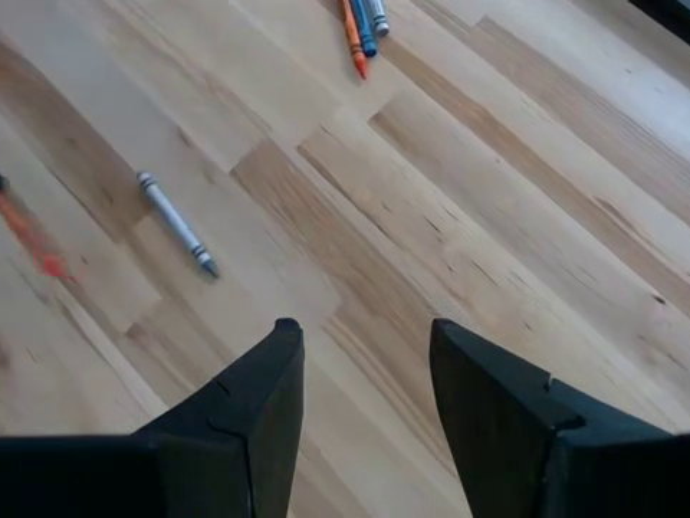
The table at [5, 297] lies at roughly 12.1 in from the camera.
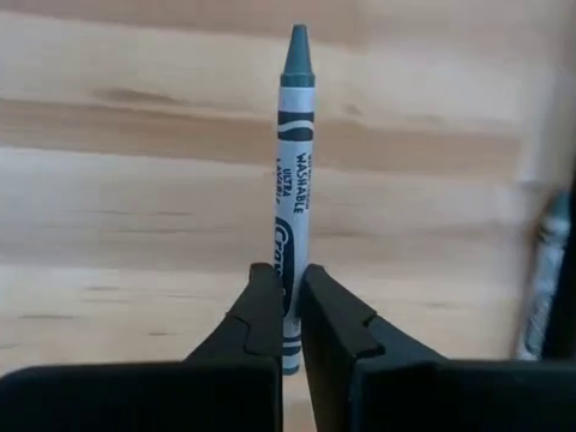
The grey-blue crayon at [292, 180] lies at roughly 3.7 in from the camera.
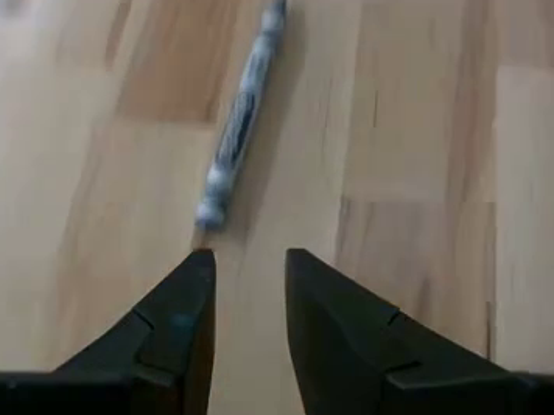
The grey crayon at [238, 117] lies at roughly 6.5 in from the camera.
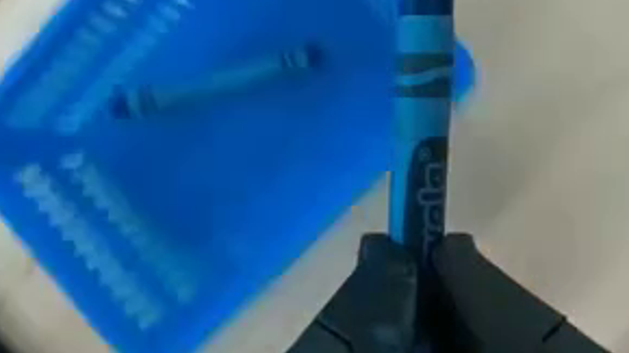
The spot at [328, 208] lies at roughly 9.4 in from the camera.
